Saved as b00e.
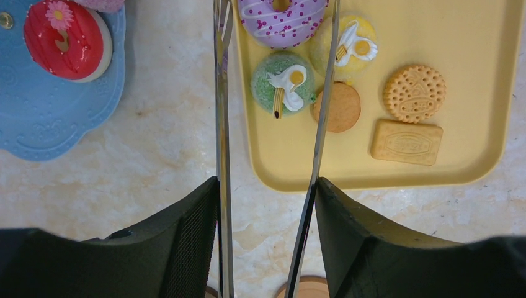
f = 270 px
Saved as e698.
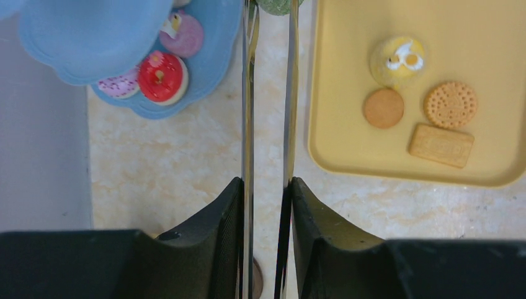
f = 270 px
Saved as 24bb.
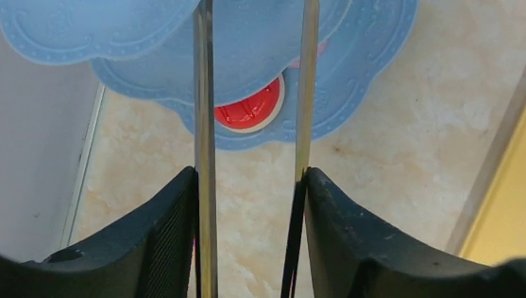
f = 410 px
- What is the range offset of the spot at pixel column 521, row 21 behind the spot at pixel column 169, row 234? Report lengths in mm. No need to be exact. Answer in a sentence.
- That's about 190 millimeters.
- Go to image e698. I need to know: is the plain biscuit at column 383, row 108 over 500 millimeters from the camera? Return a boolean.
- false
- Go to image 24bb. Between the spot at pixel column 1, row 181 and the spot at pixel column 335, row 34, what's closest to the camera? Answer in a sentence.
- The spot at pixel column 335, row 34 is closest.
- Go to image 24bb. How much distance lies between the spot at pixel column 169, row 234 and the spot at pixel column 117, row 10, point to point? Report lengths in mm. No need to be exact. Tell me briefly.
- Looks like 106 millimeters.
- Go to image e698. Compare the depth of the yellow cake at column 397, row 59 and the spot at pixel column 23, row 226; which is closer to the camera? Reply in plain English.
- The yellow cake at column 397, row 59, by the look of it.
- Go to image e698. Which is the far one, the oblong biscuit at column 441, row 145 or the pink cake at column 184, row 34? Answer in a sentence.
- The pink cake, it's more distant.
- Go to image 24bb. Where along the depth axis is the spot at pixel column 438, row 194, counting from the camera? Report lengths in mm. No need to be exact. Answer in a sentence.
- It's about 311 millimeters away.
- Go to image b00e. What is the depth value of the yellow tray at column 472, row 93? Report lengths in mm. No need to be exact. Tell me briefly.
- Roughly 227 millimeters.
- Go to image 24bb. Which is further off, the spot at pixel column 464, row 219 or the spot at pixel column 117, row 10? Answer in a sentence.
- The spot at pixel column 464, row 219 lies farther out.
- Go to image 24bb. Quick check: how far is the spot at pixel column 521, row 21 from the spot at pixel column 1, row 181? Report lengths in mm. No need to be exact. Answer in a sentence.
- It comes to 482 millimeters.
